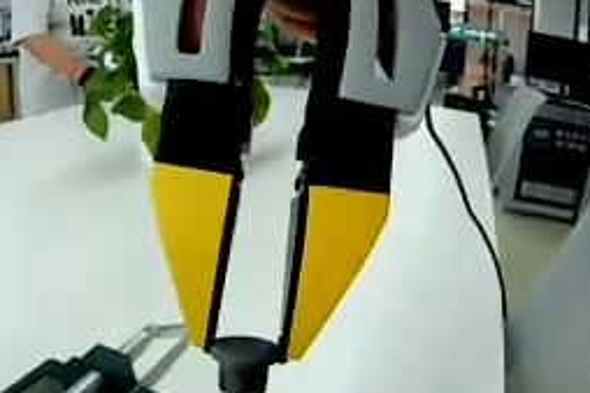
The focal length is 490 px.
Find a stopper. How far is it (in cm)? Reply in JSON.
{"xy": [240, 361], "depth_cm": 12.2}
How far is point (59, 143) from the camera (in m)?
1.00
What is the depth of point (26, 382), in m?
0.31
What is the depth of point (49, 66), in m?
1.41
